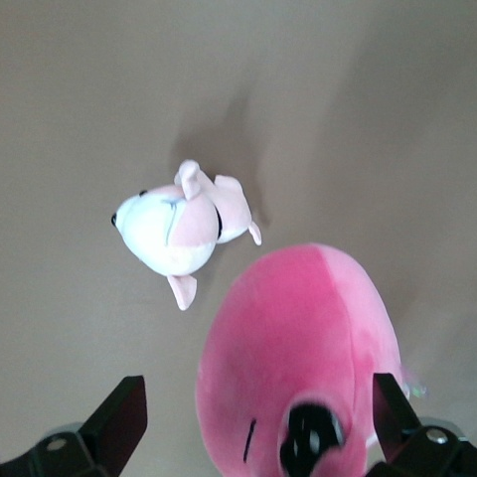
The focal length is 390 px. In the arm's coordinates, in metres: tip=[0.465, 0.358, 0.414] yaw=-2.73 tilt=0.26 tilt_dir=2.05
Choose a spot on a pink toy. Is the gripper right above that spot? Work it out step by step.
Pink toy: at (300, 337)
Spot straight below the gripper: (263, 281)
Error right in the picture: about 0.021 m
Error up in the picture: about -0.014 m
Picture right, in the arm's axes = (cos(yaw), sin(yaw)) = (cos(-2.73), sin(-2.73)) = (-0.916, -0.400)
Picture up, in the arm's axes = (-sin(yaw), cos(yaw)) = (0.400, -0.916)
Move = error right * picture right + error up * picture up = 0.021 * (-0.916, -0.400) + (-0.014) * (0.400, -0.916) = (-0.025, 0.004) m
New position = tip + move = (0.465, 0.358) + (-0.025, 0.004) = (0.440, 0.362) m
Length of the move = sqrt((-0.025)^2 + 0.004^2) = 0.025 m
Lined up (within 0.02 m)? 0.025 >= 0.02, so no
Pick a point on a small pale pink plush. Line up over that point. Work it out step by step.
Small pale pink plush: at (173, 226)
Spot straight below the gripper: (263, 281)
Error right in the picture: about -0.099 m
Error up in the picture: about -0.019 m, ignoring height (the point only appears above the landing spot because of the viewpoint)
Picture right, in the arm's axes = (cos(yaw), sin(yaw)) = (cos(-2.73), sin(-2.73)) = (-0.916, -0.400)
Picture up, in the arm's axes = (-sin(yaw), cos(yaw)) = (0.400, -0.916)
Move = error right * picture right + error up * picture up = -0.099 * (-0.916, -0.400) + (-0.019) * (0.400, -0.916) = (0.083, 0.057) m
New position = tip + move = (0.465, 0.358) + (0.083, 0.057) = (0.548, 0.415) m
Length of the move = sqrt(0.083^2 + 0.057^2) = 0.101 m
Already lined up (within 0.02 m)? 0.101 >= 0.02, so no
